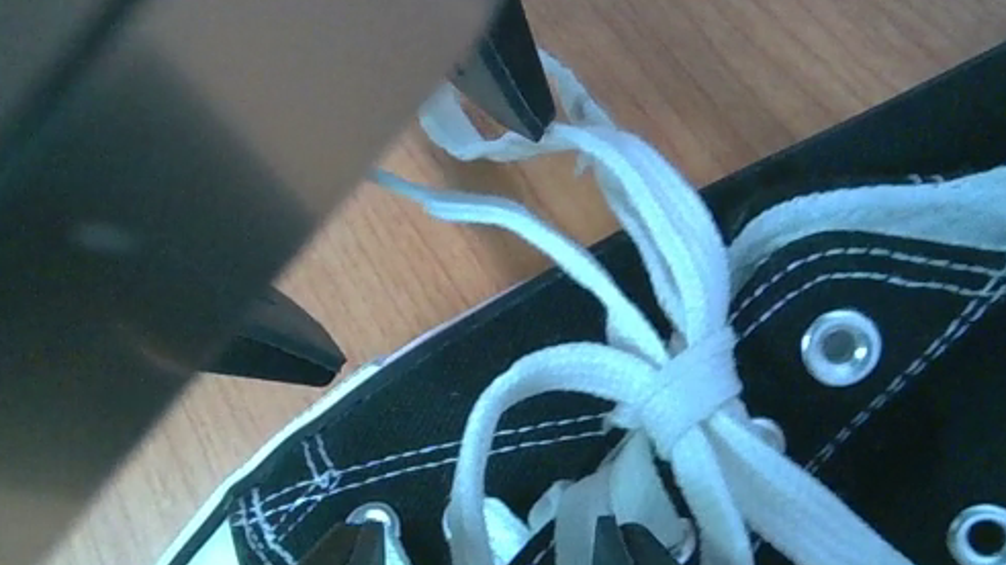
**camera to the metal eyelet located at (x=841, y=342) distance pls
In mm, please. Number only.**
99

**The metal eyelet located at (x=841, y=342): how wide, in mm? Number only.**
10

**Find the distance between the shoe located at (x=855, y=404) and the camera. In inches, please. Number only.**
4.0

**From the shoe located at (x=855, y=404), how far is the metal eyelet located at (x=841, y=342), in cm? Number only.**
0.9

